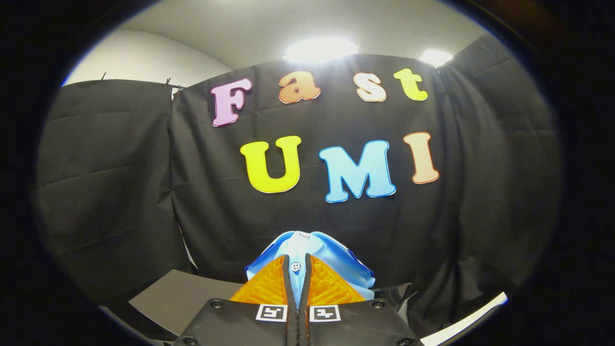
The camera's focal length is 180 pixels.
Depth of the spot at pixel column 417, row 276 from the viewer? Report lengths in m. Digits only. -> 0.816
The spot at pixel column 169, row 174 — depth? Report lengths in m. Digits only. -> 0.821
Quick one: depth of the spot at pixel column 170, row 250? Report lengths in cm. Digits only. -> 70.7
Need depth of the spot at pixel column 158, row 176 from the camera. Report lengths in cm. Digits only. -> 75.2
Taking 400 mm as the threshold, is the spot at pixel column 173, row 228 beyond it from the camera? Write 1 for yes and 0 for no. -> 1
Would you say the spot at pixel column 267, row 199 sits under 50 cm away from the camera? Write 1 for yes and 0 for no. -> 0
